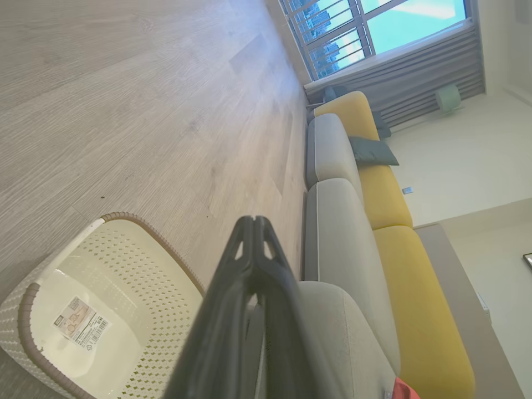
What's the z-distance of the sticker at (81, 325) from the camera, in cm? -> 45.3 cm
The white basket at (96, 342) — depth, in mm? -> 463 mm
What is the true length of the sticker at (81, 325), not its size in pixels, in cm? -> 8.2 cm
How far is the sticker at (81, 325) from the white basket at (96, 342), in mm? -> 43 mm
